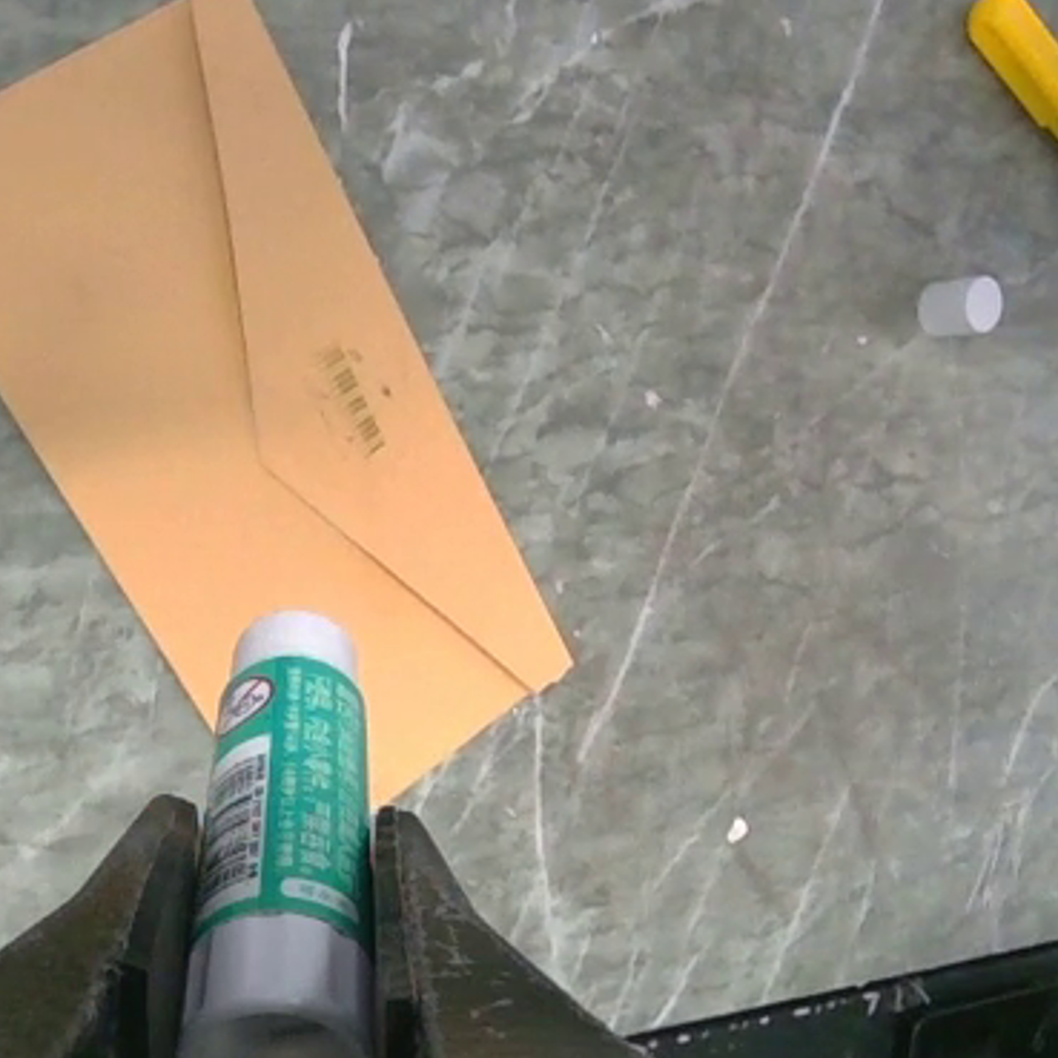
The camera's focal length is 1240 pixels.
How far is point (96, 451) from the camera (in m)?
0.322
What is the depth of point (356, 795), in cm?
14.2
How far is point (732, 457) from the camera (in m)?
0.424
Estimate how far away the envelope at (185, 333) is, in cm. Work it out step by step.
Actual size ≈ 21.8 cm
Edges: (48, 69), (415, 777)
Size in pixels = √((415 − 48)² + (777 − 69)²) = 797 px
Distance from the camera = focal length × actual size / size in pixels = 1240 × 21.8 / 797 = 33.9 cm
